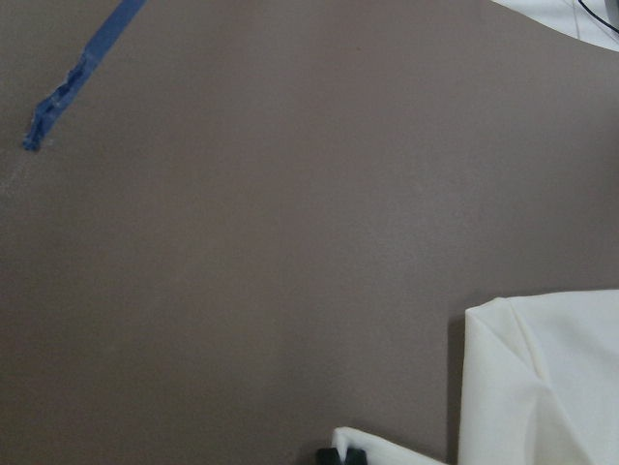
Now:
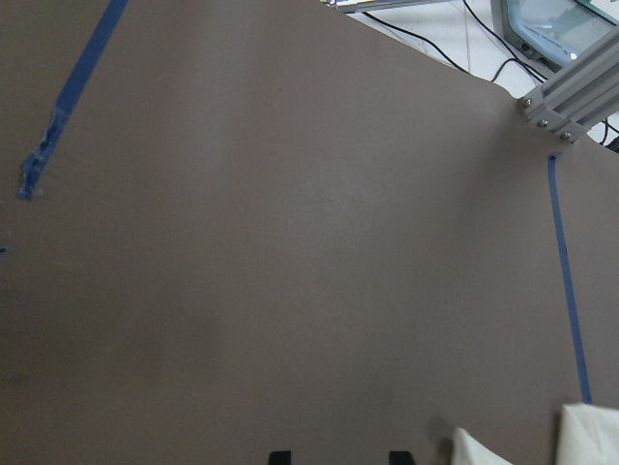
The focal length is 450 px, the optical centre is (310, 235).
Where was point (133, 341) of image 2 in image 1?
[144, 339]
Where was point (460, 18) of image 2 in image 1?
[568, 10]
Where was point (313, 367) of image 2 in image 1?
[398, 399]
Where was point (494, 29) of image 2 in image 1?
[610, 21]
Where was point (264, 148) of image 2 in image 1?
[336, 111]
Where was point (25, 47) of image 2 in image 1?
out of view
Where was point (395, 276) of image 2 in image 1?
[513, 280]
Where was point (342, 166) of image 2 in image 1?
[437, 137]
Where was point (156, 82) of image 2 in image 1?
[207, 32]
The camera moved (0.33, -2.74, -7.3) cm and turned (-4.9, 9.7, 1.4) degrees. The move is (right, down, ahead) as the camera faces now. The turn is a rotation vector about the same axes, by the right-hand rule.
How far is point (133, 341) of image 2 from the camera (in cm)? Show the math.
In image 1: (144, 339)
Lens distortion: small
Corrected for the turn = (144, 339) rotated by (4.9, -9.7, -1.4) degrees = (57, 311)
Shift in x = 57 − 133 = -76 px
Pixels from centre = 57 − 310 = -253 px
Depth = (focal length × move right − pixels from centre × move ahead) ÷ shift = (450 × 0.33 − (-253) × (-7.3)) ÷ (-76) = (148.5 − 1846.9) ÷ (-76) = -1698.4 ÷ (-76) = 22.3 cm
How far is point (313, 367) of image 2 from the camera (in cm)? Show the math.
In image 1: (398, 399)
Lens distortion: small
Corrected for the turn = (398, 399) rotated by (4.9, -9.7, -1.4) degrees = (323, 353)
Shift in y = 353 − 367 = -14 px
Pixels from centre = 353 − 235 = 118 px
Depth = (focal length × move down − pixels from centre × move ahead) ÷ shift = (450 × (-2.74) − 118 × (-7.3)) ÷ (-14) = (-1233 − (-861.4)) ÷ (-14) = -371.6 ÷ (-14) = 26.5 cm
